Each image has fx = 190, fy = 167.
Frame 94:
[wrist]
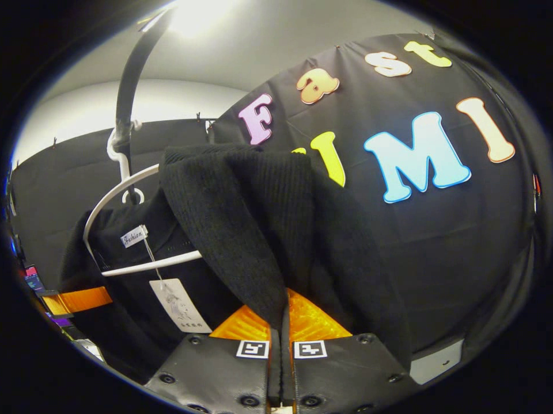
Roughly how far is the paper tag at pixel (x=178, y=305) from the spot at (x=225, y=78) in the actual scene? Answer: 286.2 cm
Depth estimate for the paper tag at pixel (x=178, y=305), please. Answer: 15.5 cm
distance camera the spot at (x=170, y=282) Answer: 15.5 cm
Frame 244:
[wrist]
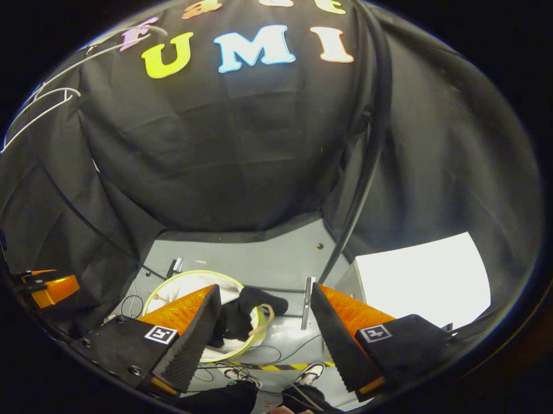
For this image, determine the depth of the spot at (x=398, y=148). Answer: 58.9 cm
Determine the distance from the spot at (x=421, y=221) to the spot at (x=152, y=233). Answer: 152.5 cm
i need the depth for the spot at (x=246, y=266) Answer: 103.2 cm
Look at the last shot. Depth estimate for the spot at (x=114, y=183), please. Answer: 73.9 cm
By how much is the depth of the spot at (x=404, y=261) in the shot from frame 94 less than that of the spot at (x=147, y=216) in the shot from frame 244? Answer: 44.0 cm
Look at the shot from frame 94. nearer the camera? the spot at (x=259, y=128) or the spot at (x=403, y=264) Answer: The spot at (x=403, y=264)
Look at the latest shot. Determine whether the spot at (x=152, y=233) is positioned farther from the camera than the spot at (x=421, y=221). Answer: Yes
